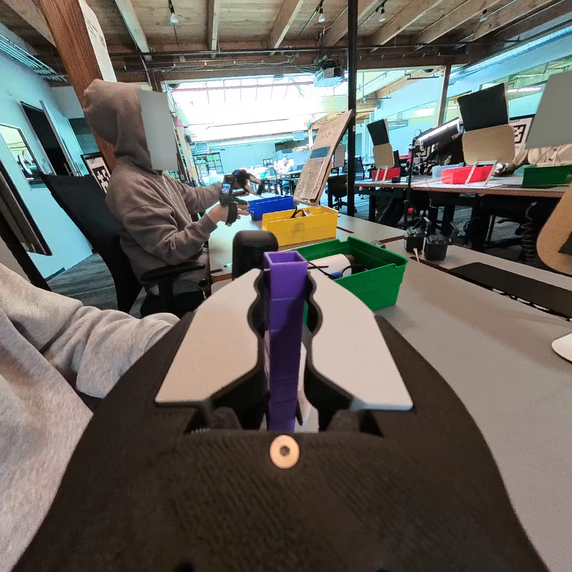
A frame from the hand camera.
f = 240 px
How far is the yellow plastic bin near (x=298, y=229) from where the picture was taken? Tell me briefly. Close to 931 mm.
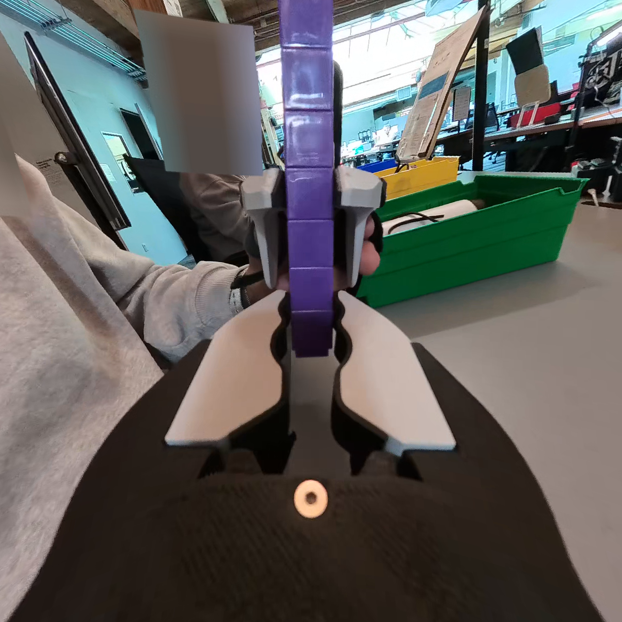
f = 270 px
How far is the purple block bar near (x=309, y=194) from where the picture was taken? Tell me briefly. Close to 110 mm.
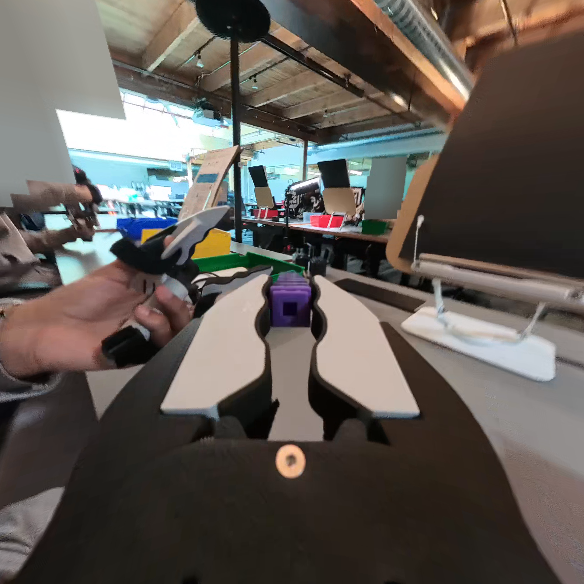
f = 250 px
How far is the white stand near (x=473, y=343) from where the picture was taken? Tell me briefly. Close to 449 mm.
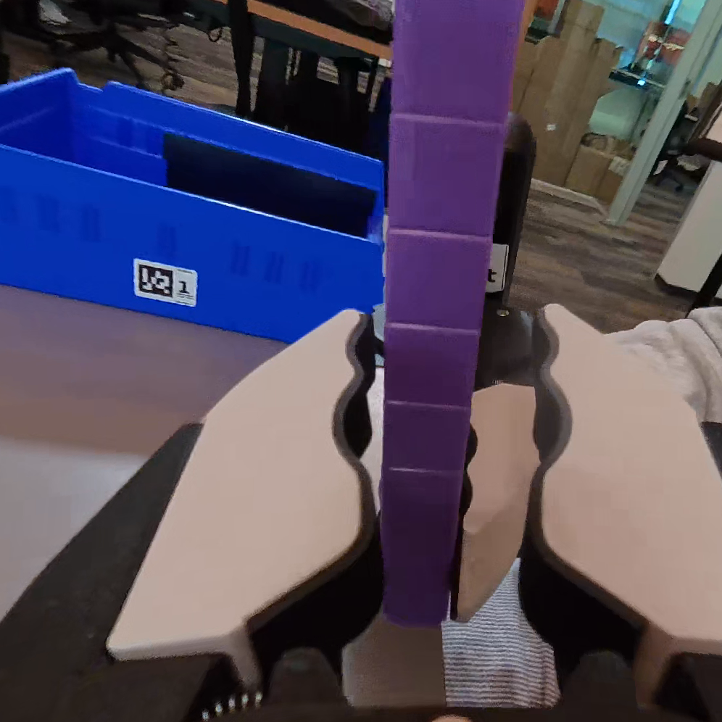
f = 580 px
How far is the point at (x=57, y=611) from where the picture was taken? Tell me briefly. Close to 73 mm.
